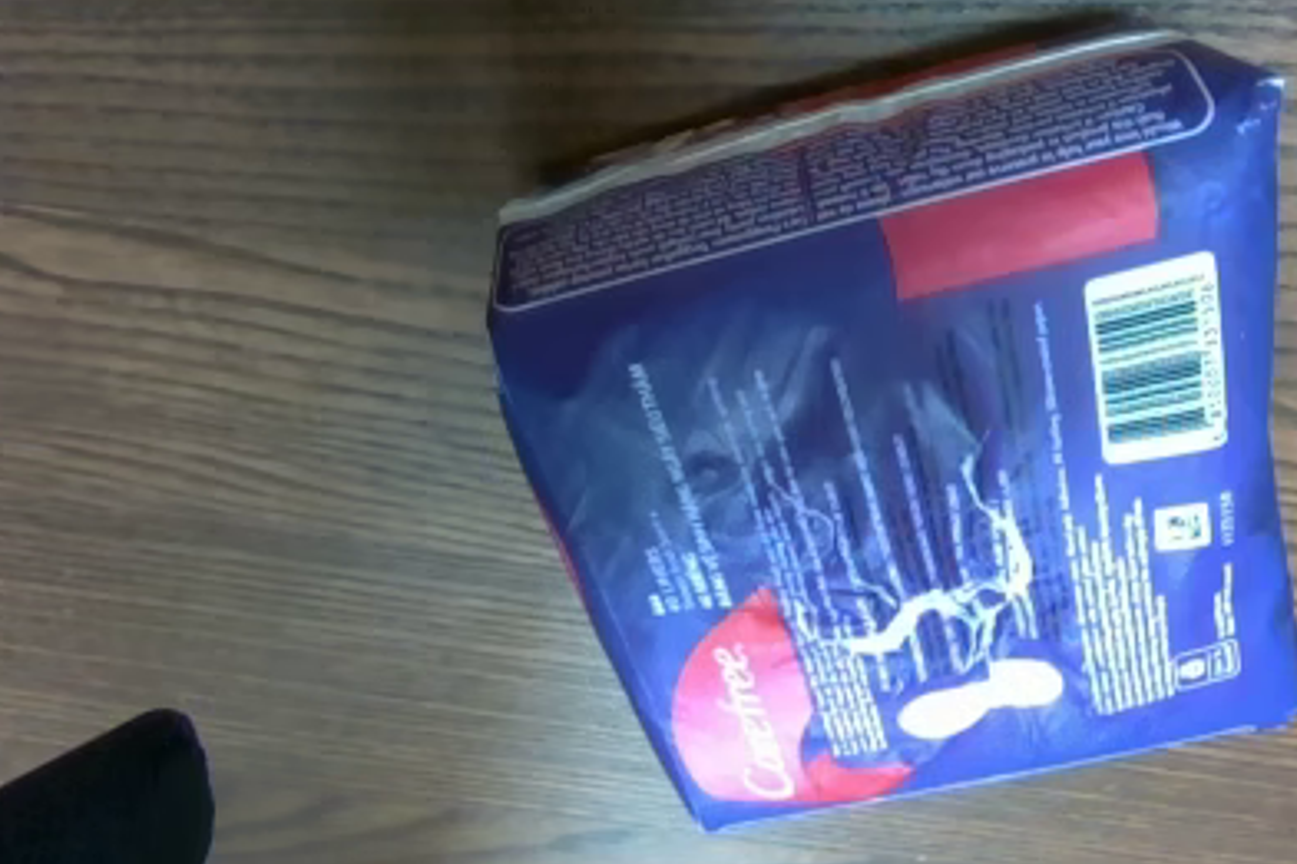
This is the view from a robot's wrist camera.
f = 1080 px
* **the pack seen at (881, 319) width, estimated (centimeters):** 11
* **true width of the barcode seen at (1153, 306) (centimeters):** 2
